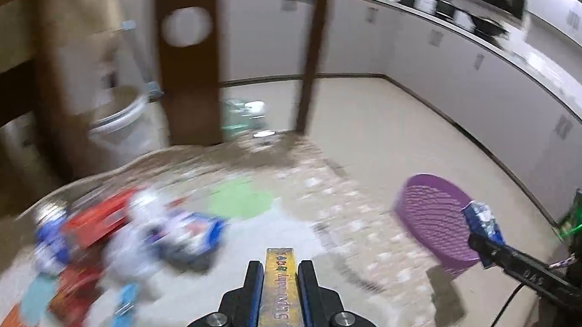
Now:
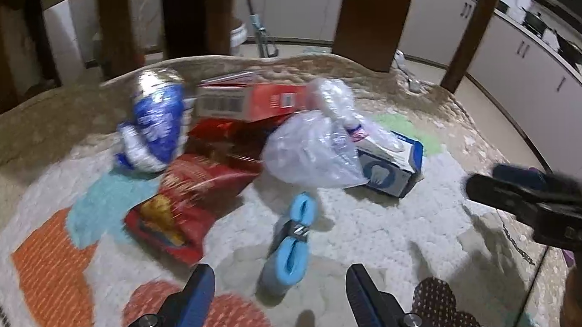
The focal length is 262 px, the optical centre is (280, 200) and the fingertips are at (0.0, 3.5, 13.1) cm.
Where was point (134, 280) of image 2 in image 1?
out of view
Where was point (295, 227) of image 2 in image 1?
[121, 306]
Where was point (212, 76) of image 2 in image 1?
[82, 195]
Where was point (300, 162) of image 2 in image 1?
[122, 265]
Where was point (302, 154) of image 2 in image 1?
[121, 260]
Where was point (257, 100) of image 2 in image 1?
[95, 225]
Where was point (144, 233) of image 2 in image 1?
[58, 315]
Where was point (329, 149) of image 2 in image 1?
[136, 252]
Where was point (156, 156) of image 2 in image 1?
[59, 263]
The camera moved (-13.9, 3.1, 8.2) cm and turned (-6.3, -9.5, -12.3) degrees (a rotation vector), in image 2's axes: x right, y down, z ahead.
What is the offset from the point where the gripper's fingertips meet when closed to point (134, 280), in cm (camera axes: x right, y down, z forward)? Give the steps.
In image 1: out of view, so can't triangulate
Depth by eye ≈ 14.3 cm
Right of the camera ≈ -9.3 cm
Down from the camera ≈ 5.1 cm
Offset = (right, down, depth) − fingertips = (-9.3, 5.1, 14.3) − (0.0, 3.5, 13.1) = (-9.3, 1.6, 1.2) cm
Between the fingers? no
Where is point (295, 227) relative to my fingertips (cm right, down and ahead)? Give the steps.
In image 1: (121, 306)
Lens distortion: too large to triangulate
Depth by eye ≈ 14.9 cm
Right of the camera = (x − centre x) × depth ÷ focal length = (295 − 280) × 14.9 ÷ 262 = 0.9 cm
Down from the camera = (y − centre y) × depth ÷ focal length = (227 − 200) × 14.9 ÷ 262 = 1.5 cm
Offset = (right, down, depth) − fingertips = (0.9, 1.5, 14.9) − (0.0, 3.5, 13.1) = (0.9, -2.0, 1.8) cm
Between the fingers? no
